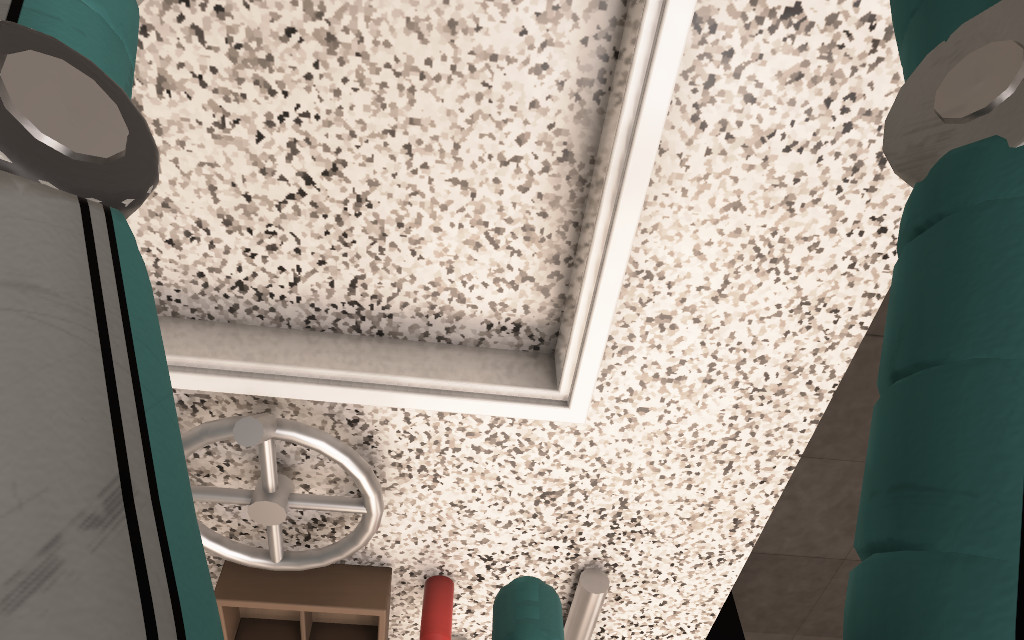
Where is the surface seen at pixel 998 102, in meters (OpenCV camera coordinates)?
(0.037, -0.016, 0.056)

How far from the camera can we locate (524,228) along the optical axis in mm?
473

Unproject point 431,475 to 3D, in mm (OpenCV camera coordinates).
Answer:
(-66, 128, 610)

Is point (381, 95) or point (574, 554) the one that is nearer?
point (381, 95)

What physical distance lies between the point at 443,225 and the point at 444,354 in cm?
9.7

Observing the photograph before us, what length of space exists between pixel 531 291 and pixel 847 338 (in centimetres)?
23.1

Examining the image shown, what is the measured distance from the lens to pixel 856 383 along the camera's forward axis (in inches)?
68.75

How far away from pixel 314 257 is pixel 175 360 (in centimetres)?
11.3

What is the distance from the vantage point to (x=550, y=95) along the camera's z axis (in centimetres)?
42.1

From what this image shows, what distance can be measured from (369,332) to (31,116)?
0.471 metres

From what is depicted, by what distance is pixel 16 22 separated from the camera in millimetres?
62

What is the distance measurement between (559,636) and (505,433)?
0.402m

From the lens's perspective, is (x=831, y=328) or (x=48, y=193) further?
(x=831, y=328)

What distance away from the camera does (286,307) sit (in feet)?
1.664

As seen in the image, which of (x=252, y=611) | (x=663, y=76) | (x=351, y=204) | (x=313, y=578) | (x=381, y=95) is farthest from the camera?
(x=252, y=611)

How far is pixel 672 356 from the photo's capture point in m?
0.537

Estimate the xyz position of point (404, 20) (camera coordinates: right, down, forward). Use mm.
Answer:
(-58, -160, 396)

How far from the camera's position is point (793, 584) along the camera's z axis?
222.6 cm

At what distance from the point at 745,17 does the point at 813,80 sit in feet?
0.185

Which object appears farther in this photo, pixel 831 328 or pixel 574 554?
pixel 574 554

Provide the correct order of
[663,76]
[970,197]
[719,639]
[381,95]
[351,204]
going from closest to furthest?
[970,197], [663,76], [381,95], [351,204], [719,639]

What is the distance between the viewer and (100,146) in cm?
6.0

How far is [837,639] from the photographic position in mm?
2410
